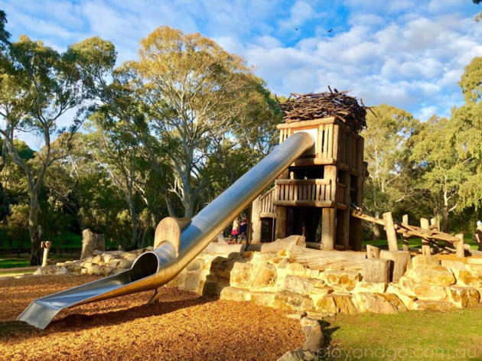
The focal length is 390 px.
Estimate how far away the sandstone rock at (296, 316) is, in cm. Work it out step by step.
Edges: (286, 315), (307, 315)
True size ≈ 37.2 cm
Size in pixels = 307 - 286 = 21 px
Depth = focal length · true size / size in pixels = 390 · 37.2 / 21 = 690.9 cm
